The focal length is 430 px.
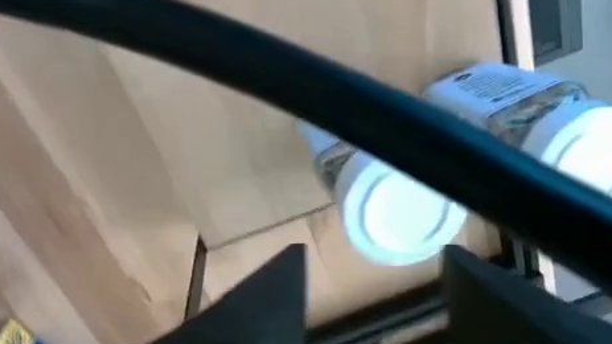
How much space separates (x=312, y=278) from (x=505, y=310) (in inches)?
10.58

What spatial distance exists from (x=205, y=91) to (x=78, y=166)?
0.11m

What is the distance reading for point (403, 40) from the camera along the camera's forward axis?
23.1 centimetres

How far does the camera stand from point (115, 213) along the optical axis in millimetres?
292

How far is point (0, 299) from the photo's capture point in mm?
302

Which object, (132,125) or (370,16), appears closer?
(370,16)

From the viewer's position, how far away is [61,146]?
0.27 meters

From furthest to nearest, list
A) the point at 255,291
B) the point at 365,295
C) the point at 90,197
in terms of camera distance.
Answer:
1. the point at 365,295
2. the point at 90,197
3. the point at 255,291

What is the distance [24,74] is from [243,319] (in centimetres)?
25.2

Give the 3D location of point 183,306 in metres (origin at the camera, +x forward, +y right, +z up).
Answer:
(0.327, -0.093, -0.102)

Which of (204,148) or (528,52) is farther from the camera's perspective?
(528,52)

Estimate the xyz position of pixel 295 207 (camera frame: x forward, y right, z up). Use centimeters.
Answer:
(25.9, -0.6, -2.1)

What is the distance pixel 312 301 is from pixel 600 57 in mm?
1314

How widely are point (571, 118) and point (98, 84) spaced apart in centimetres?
24.7

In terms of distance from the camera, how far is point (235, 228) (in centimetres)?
25.9

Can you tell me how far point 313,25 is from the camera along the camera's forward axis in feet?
0.73

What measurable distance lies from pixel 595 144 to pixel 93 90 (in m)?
0.26

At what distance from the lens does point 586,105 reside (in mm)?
146

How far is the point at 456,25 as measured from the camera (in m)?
0.23

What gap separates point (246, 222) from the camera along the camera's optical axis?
0.26 meters

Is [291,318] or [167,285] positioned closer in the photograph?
[291,318]

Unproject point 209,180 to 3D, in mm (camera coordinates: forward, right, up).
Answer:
(246, -54, -5)

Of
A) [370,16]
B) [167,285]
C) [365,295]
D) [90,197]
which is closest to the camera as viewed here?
[370,16]
